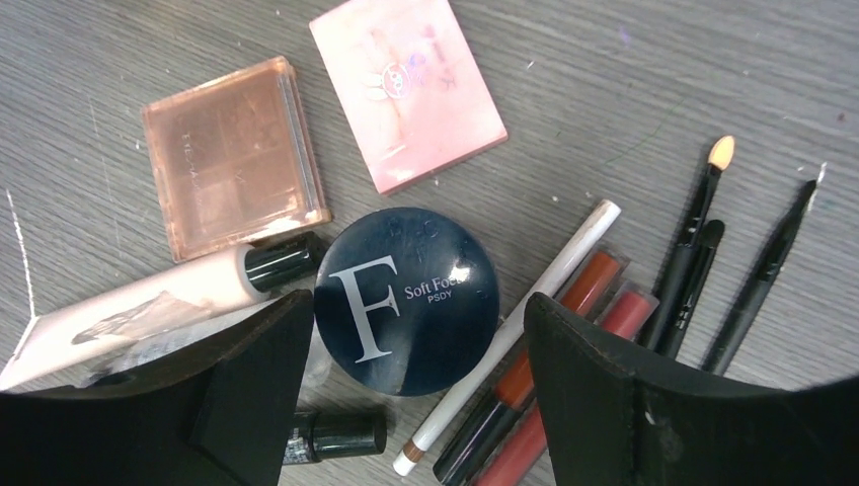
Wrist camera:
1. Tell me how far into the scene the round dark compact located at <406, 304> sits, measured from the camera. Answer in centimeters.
I'd estimate 14.1 cm.
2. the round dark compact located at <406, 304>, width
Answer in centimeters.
Close to 6.1 cm.
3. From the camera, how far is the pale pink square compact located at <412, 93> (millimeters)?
160 mm from the camera.
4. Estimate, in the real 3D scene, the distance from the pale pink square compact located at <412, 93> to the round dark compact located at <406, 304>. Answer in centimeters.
I get 7.7 cm.
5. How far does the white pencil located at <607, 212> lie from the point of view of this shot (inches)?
Its depth is about 6.0 in.
